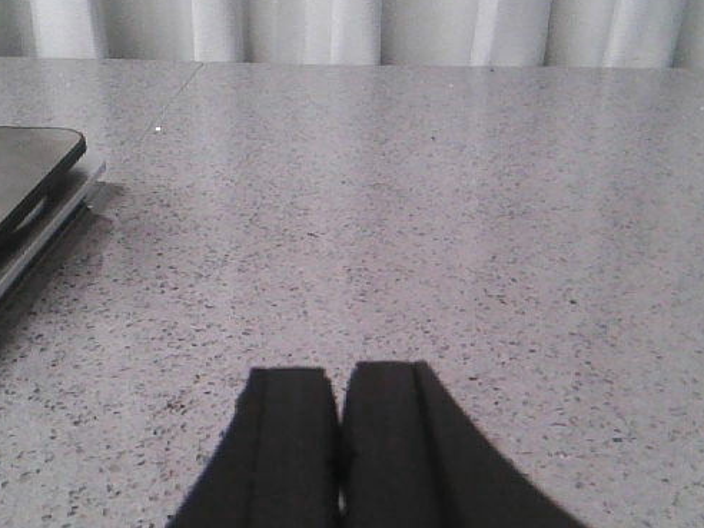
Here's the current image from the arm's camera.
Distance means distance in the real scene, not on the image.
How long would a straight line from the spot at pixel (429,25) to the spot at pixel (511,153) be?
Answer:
27.6cm
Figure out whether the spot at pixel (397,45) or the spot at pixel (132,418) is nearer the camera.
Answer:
the spot at pixel (132,418)
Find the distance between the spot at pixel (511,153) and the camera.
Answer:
46.8cm
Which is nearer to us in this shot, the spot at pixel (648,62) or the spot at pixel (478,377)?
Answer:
the spot at pixel (478,377)
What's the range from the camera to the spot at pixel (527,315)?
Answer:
30.0cm
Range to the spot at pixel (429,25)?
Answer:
68.9cm
